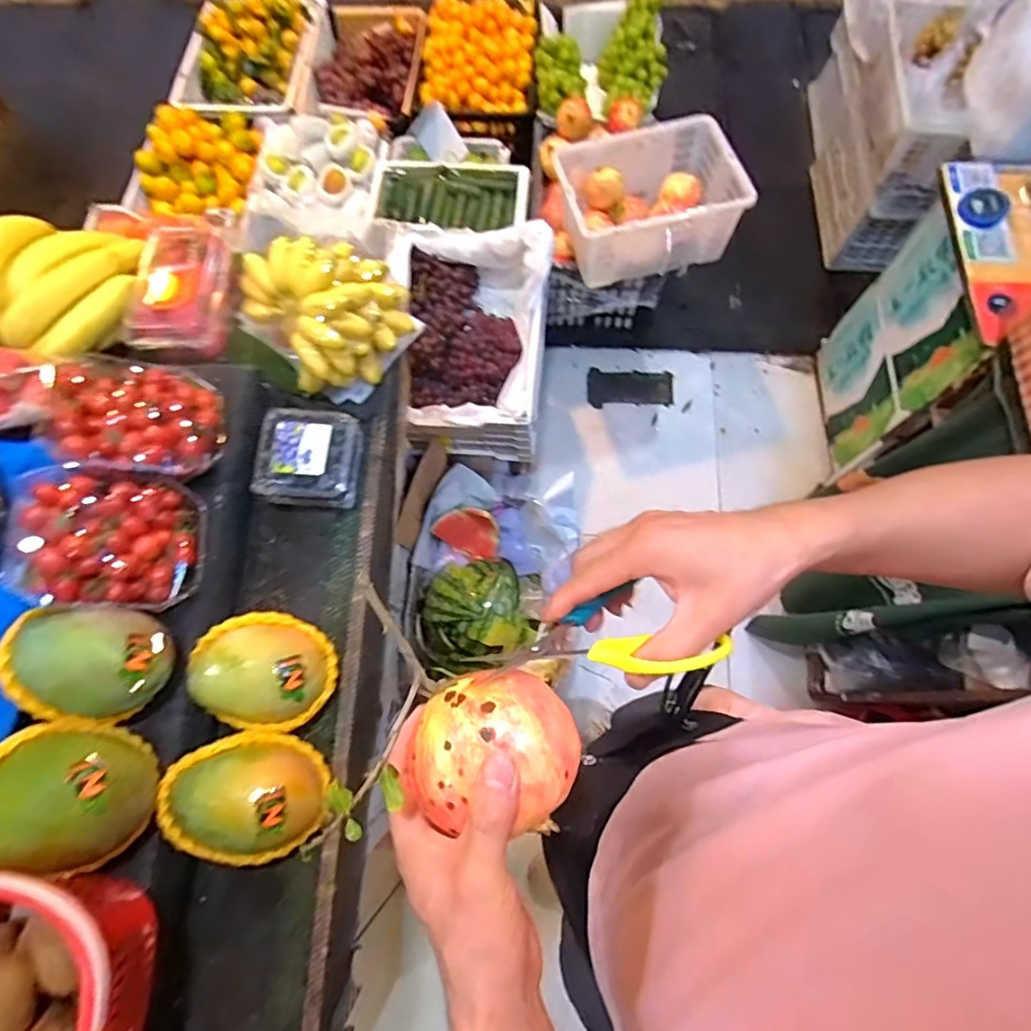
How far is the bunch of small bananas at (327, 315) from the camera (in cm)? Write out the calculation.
Opposite edges: (240, 313), (409, 313)
Physical span ≈ 20.9 cm
Span in pixels = 409 - 240 = 169 px
Focal length ≈ 570 px
Depth = focal length · physical span / span in pixels = 570 · 20.9 / 169 = 70.5 cm
